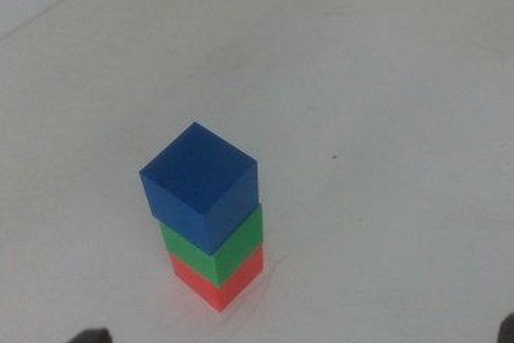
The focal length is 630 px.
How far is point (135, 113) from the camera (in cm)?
61.6
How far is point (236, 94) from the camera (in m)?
0.626
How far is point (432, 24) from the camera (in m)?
0.669
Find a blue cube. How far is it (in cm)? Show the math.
Location: (199, 176)
Endpoints: (163, 150), (241, 222)
Size in pixels = √((241 - 163)² + (222 - 150)²) = 106 px
Physical size ≈ 6.7 cm
Distance = focal length × physical size / size in pixels = 630 × 6.7 / 106 = 39.8 cm
